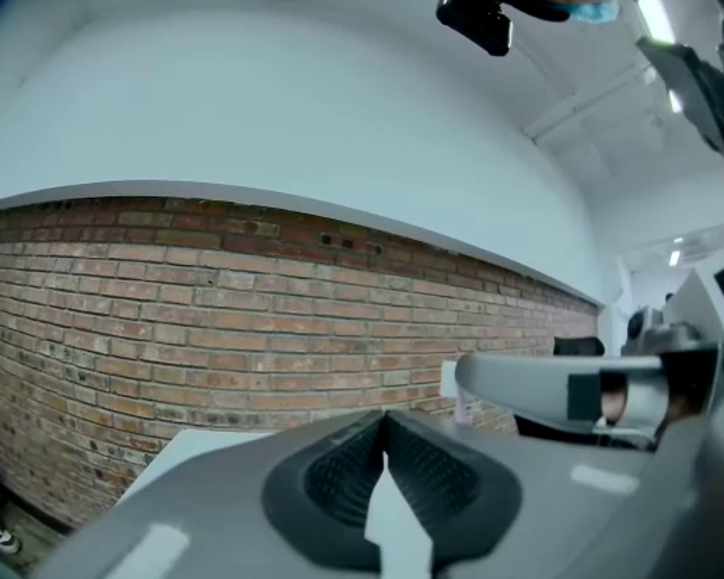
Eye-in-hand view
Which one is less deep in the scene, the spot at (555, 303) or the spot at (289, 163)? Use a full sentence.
Between the spot at (555, 303) and the spot at (289, 163), the lens is nearest to the spot at (289, 163).
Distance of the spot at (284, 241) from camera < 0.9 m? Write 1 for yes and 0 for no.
1
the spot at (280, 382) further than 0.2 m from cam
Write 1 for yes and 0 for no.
1
